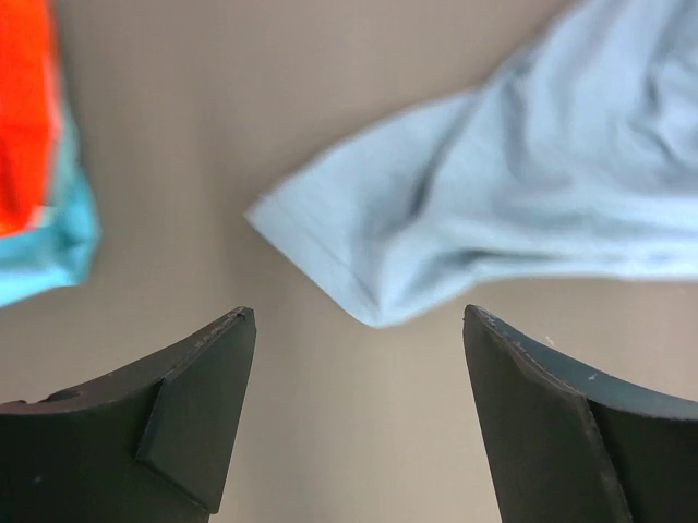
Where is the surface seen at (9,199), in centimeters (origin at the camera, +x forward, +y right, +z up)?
(22.0, -18.1, 3.3)

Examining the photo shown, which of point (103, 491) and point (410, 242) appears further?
point (410, 242)

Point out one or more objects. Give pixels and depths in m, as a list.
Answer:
- orange t-shirt (22, 109): 0.242 m
- teal t-shirt (44, 256): 0.264 m
- blue-grey t-shirt (524, 185): 0.293 m

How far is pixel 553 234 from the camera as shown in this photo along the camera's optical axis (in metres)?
0.296

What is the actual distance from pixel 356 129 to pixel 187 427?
0.776ft

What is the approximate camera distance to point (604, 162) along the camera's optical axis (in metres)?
0.293

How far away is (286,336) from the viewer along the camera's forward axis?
29.9 cm

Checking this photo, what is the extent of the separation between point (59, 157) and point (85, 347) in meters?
0.130

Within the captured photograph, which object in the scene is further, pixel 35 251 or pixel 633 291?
pixel 633 291

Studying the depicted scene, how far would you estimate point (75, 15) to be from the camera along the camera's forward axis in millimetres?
281

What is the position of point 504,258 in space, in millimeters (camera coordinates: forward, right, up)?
(298, 105, 2)

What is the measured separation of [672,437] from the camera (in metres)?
0.049

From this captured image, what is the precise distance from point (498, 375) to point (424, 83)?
0.764ft

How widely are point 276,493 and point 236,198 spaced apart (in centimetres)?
21.3

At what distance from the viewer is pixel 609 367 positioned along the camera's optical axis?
0.304m

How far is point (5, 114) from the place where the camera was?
23.6 cm

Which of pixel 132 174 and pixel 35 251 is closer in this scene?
pixel 35 251

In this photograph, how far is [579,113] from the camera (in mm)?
291
